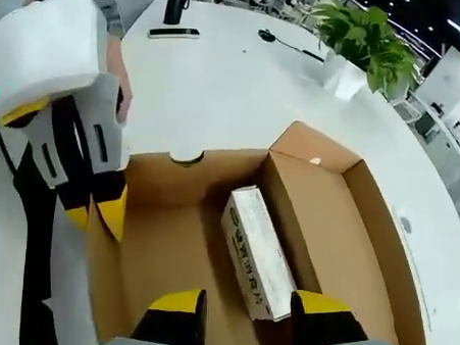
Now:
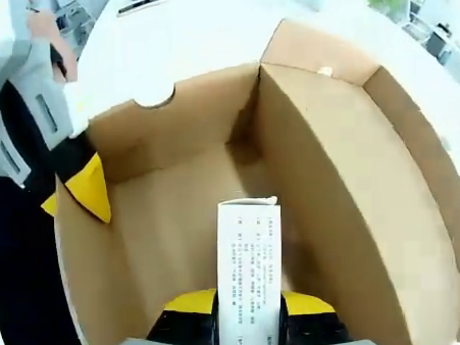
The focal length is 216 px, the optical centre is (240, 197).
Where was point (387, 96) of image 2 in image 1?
[360, 185]
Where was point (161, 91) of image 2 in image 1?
[192, 153]
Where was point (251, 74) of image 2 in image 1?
[260, 156]
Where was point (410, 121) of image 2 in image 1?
[374, 209]
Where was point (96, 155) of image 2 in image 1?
[126, 186]
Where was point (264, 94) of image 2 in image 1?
[265, 173]
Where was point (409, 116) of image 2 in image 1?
[374, 204]
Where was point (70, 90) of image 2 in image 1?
[128, 130]
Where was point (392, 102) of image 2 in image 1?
[363, 191]
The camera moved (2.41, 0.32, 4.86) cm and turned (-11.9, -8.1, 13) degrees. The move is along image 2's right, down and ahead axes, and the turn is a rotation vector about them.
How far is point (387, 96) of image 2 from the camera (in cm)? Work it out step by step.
In image 1: (360, 185)
Lens distortion: too large to triangulate
Depth ≈ 17.9 cm
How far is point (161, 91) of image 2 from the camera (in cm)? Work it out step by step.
In image 1: (192, 153)
Lens distortion: too large to triangulate
Depth ≈ 12.2 cm
